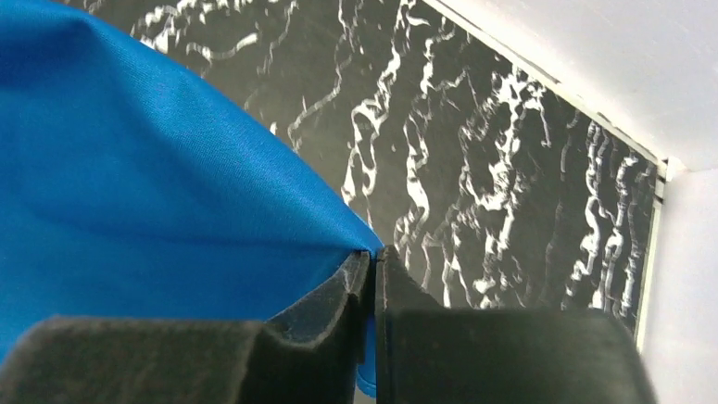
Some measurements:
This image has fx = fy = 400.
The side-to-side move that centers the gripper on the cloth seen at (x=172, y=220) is 8 centimeters left.
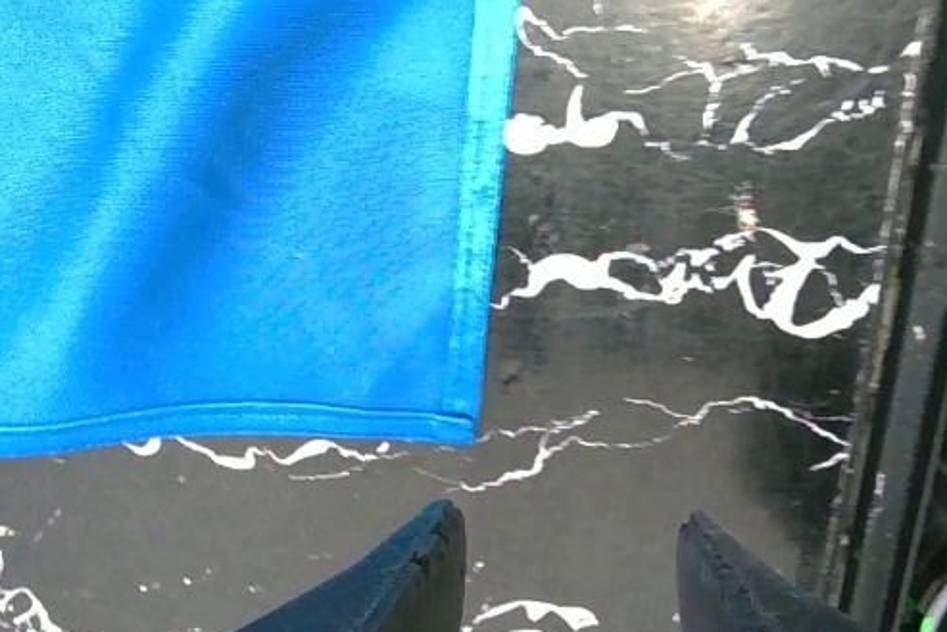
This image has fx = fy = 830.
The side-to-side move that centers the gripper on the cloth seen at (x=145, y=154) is 9 centimeters left.
